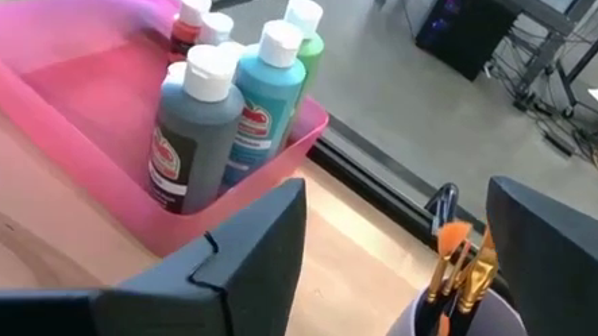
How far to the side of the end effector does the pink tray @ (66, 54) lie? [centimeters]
29.8 centimeters left
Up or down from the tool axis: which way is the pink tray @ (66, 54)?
down
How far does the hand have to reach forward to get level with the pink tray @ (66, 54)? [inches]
12.5 inches
